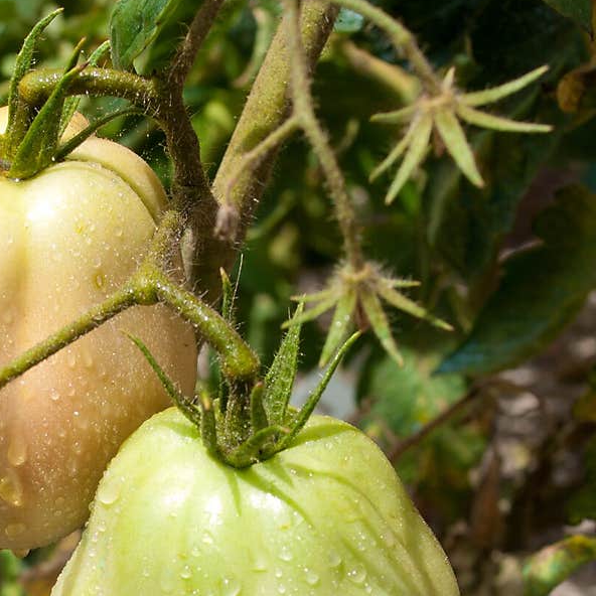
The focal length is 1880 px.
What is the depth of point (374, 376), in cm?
53.5
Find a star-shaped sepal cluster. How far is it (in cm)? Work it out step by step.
Location: (448, 126)
Edge pixels: (370, 175), (546, 70)
Apparent size = sqrt((546 - 370)^2 + (175 - 70)^2) = 205 px
Actual size: about 3.2 cm
Distance = focal length * actual size / apparent size = 1880 * 3.2 / 205 = 29.3 cm
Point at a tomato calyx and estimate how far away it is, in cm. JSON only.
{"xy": [24, 124], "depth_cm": 34.4}
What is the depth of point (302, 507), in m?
0.327
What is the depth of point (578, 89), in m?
0.431
